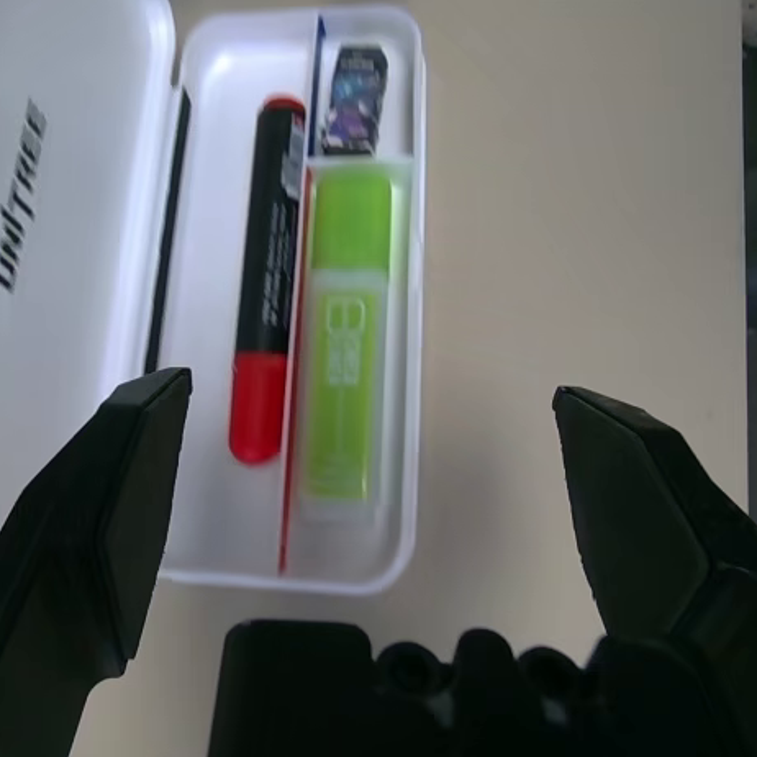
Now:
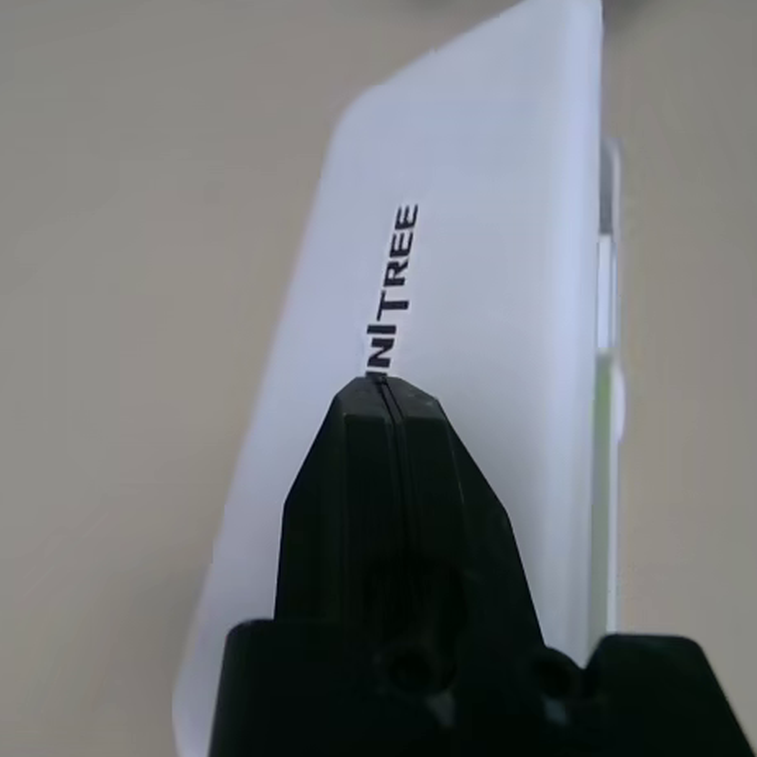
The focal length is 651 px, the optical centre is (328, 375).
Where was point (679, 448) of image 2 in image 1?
[462, 306]
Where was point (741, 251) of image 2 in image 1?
[515, 136]
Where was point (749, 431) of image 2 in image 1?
[512, 288]
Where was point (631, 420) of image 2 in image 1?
[428, 288]
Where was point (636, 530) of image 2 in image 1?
[430, 372]
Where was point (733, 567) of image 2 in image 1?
[496, 391]
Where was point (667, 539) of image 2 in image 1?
[452, 376]
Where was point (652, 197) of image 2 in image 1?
[449, 90]
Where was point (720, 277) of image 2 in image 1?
[498, 161]
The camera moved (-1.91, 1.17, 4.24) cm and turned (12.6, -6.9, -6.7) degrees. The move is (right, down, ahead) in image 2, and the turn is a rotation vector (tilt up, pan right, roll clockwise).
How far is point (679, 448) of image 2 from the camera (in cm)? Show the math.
In image 1: (462, 306)
Lens distortion: small
Corrected for the turn = (462, 306) rotated by (-12.6, 6.9, 6.7) degrees = (546, 471)
Shift in x = 546 - 679 = -133 px
Pixels from centre = 546 - 328 = 218 px
Depth = (focal length · move right - pixels from centre · move ahead) / shift = (651 · (-1.91) - 218 · 4.24) / (-133) = (-1243.41 - 924.32) / (-133) = -2167.73 / (-133) = 16.3 cm
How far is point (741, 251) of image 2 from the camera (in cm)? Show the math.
In image 1: (515, 136)
Lens distortion: small
Corrected for the turn = (515, 136) rotated by (-12.6, 6.9, 6.7) degrees = (610, 309)
Shift in x = 610 - 741 = -131 px
Pixels from centre = 610 - 328 = 282 px
Depth = (focal length · move right - pixels from centre · move ahead) / shift = (651 · (-1.91) - 282 · 4.24) / (-131) = (-1243.41 - 1195.68) / (-131) = -2439.09 / (-131) = 18.6 cm
